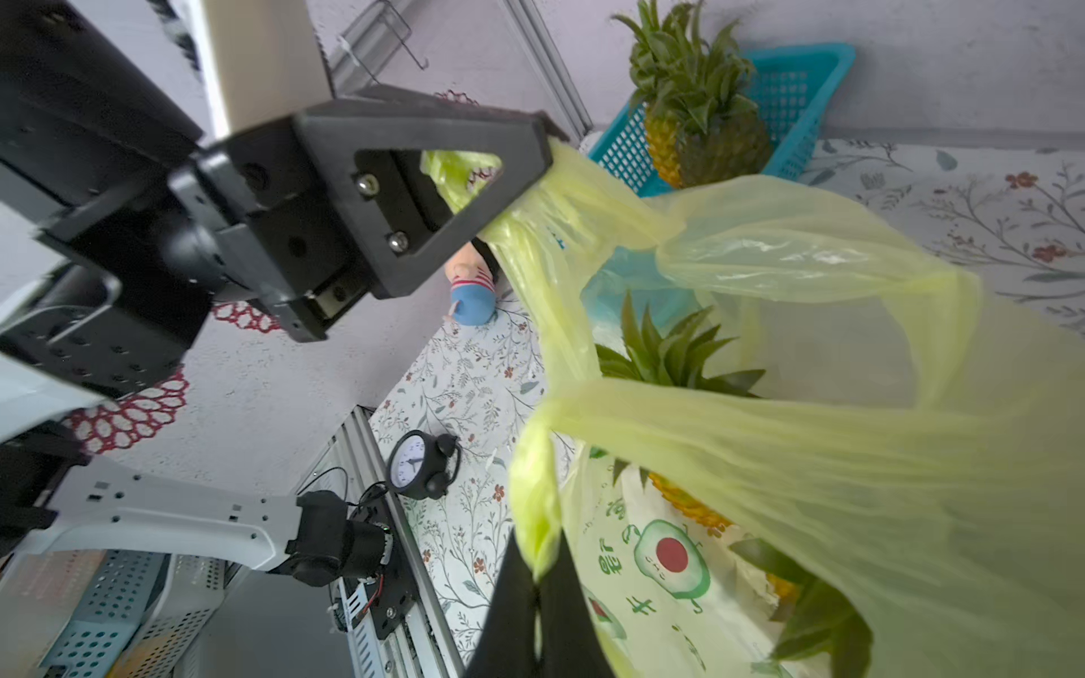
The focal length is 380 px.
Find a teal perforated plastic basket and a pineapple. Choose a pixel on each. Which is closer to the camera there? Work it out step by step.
Teal perforated plastic basket: at (800, 74), depth ≈ 41.9 cm
Pineapple: at (706, 133), depth ≈ 37.8 cm
Comparison: 37.8 < 41.9
Closer: pineapple
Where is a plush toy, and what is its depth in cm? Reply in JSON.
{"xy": [461, 314], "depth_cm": 63.2}
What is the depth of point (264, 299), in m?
0.143
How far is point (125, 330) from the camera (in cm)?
17.6
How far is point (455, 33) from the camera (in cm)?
64.0
